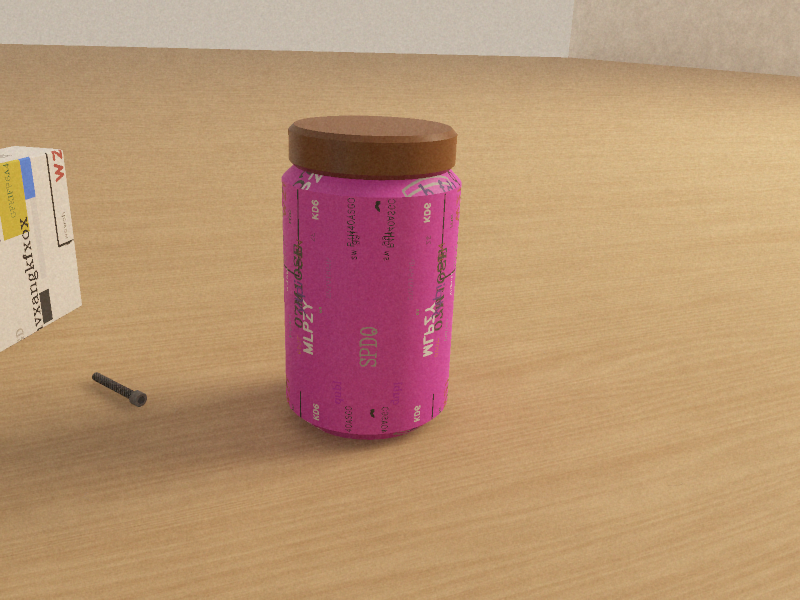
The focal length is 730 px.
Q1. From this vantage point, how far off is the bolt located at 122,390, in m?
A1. About 0.310m.

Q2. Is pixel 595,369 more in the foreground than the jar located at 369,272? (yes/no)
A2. No.

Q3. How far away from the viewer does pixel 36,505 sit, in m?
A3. Around 0.242m.

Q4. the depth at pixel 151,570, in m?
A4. That's 0.215m.

